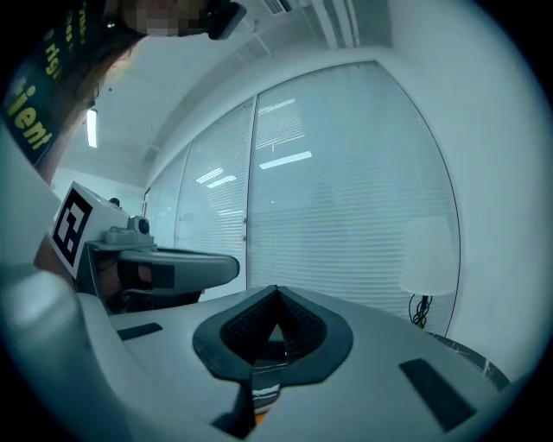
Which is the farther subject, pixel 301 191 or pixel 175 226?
pixel 175 226

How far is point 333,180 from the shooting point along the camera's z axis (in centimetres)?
58.4

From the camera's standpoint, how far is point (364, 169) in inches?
20.52

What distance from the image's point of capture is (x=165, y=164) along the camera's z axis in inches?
77.10

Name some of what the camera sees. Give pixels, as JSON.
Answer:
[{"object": "white lamp", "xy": [429, 255]}]

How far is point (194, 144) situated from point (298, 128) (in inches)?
57.47

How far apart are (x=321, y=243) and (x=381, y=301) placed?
0.374 m

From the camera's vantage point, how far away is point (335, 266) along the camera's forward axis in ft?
1.744

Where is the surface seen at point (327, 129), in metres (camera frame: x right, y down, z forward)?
(0.286, -0.525, 0.626)

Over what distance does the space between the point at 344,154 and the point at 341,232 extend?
394mm

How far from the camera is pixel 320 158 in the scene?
2.065ft

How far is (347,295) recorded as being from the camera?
1.591 ft

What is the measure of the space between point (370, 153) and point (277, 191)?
51.9cm

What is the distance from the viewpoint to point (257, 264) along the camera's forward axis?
28.34 inches

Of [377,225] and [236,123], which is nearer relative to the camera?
[377,225]

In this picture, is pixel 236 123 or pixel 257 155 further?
pixel 236 123

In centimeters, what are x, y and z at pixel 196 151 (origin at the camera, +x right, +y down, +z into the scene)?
(-97.5, -84.5, 132.7)

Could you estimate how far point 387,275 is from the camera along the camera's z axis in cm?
42.1
